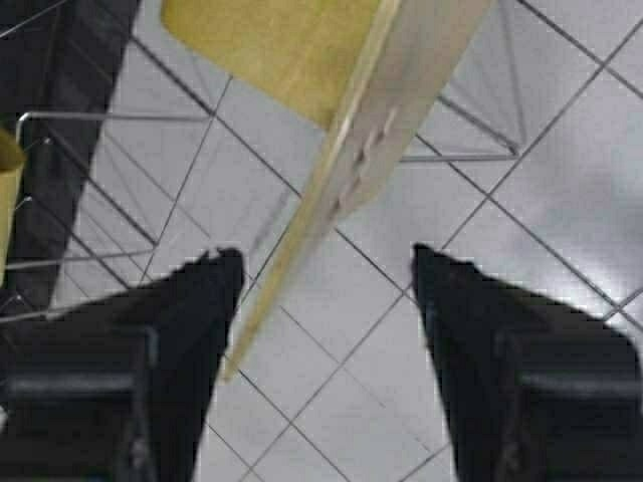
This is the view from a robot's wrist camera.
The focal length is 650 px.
lens-to-point at <88, 274> distance: 1.8 metres
the point at <374, 349> range from camera: 1.4 metres
the point at <250, 252> camera depth: 1.4 metres
the point at <526, 102> depth: 1.0 metres
the point at <43, 62> depth value: 1.5 metres
depth of the point at <551, 184>: 1.0 metres
the point at <374, 349> / the point at <43, 62> distance: 1.0 metres
the point at <289, 436> camera depth: 1.6 metres
